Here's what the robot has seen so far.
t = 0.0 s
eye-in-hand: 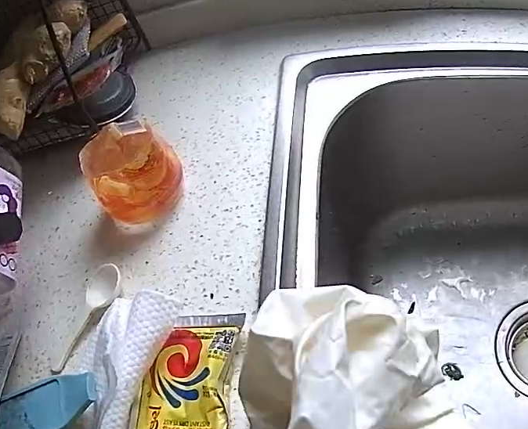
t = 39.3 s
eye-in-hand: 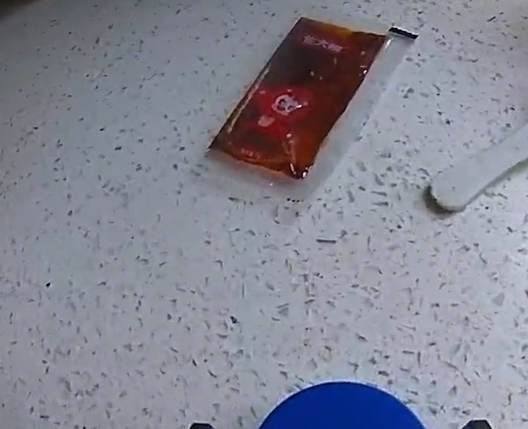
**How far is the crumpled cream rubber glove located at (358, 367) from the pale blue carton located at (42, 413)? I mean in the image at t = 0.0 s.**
21.1 cm

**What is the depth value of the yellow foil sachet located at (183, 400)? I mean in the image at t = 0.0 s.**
23.7 cm

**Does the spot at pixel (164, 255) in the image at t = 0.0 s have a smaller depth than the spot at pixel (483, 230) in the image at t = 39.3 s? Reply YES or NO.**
NO

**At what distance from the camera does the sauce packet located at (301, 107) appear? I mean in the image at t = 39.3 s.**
17.6 cm

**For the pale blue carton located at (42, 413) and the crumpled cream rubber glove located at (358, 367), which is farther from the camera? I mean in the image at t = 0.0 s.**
The pale blue carton

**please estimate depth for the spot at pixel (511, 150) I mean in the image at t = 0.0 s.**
39.0 cm

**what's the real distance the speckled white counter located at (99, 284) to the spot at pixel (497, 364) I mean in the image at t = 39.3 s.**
13.8 cm

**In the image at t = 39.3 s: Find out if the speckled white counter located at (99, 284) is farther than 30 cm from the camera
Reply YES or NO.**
NO

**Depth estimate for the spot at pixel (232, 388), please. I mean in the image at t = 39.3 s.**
13.9 cm

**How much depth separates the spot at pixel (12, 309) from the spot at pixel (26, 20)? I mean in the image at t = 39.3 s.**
10.2 cm

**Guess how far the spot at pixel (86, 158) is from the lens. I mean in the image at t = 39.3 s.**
19.9 cm

